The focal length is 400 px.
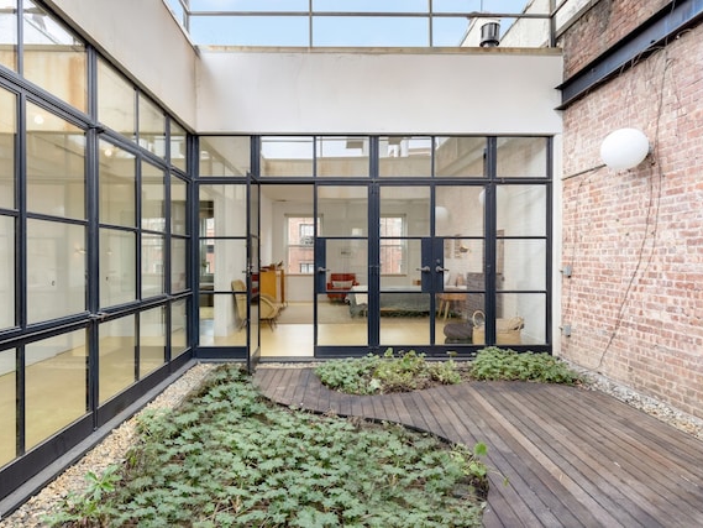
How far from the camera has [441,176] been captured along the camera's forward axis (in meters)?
5.08

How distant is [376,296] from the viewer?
200 inches

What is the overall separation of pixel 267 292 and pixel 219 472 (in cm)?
651

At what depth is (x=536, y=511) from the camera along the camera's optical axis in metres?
2.13

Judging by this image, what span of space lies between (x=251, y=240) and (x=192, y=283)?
0.99m

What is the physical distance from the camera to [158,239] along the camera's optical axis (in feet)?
13.3

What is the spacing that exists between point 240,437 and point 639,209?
13.3ft

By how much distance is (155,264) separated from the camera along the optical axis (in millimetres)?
3986

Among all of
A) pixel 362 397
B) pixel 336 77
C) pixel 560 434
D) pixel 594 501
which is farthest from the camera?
pixel 336 77

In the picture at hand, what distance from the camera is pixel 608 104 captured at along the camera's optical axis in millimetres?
4263

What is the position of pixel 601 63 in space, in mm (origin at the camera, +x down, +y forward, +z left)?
(-2140, 4324, -2664)

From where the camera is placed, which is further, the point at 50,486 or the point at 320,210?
the point at 320,210

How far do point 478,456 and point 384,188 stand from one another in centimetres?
330

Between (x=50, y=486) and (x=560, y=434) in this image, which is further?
(x=560, y=434)

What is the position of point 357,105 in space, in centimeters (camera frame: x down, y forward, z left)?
(-198, 498, -7)

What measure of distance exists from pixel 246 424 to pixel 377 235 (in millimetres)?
2790

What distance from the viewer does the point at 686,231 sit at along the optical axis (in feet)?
11.1

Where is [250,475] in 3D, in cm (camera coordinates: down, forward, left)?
(123, 231, 59)

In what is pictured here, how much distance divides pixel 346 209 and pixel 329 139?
3.01ft

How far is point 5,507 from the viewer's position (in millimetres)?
2016

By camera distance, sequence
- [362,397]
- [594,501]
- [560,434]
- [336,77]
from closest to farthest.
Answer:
[594,501] < [560,434] < [362,397] < [336,77]

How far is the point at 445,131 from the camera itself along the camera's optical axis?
501cm

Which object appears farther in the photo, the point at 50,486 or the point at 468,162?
the point at 468,162
